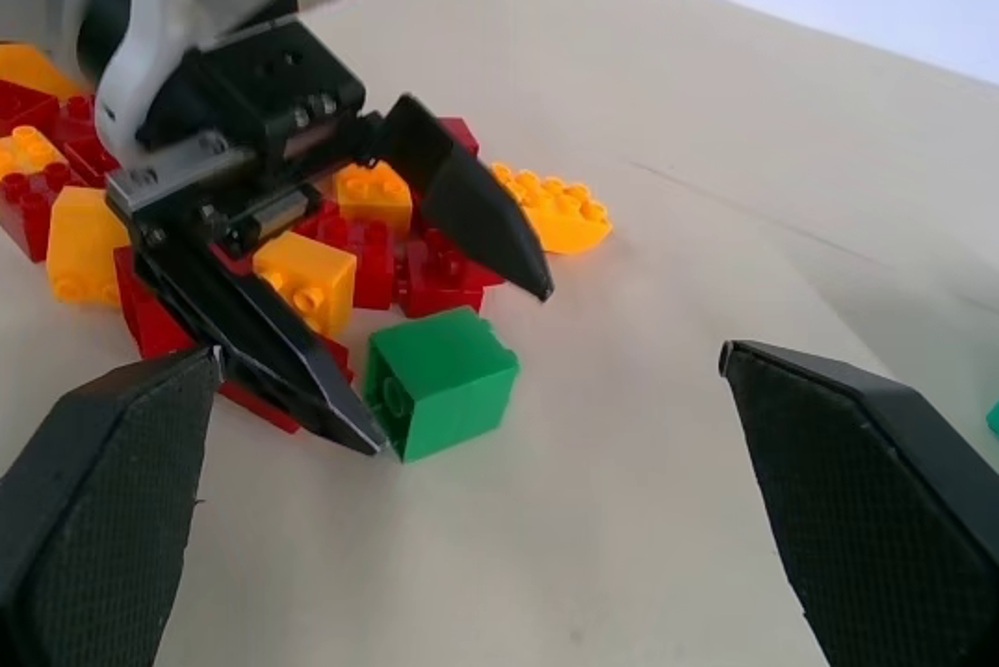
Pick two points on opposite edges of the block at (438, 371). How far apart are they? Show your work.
True size ≈ 4.0 cm
Edges: (417, 320), (466, 439)
Size in pixels = √((466 − 417)² + (439 − 320)²) = 129 px
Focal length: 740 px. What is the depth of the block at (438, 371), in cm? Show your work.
Distance = focal length × true size ÷ size in pixels = 740 × 4.0 ÷ 129 = 22.9 cm
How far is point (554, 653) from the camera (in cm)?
18.2
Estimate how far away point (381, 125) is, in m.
0.225
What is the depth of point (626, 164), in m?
0.383
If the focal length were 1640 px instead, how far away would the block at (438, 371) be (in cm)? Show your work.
Distance = focal length × true size ÷ size in pixels = 1640 × 4.0 ÷ 129 = 50.9 cm
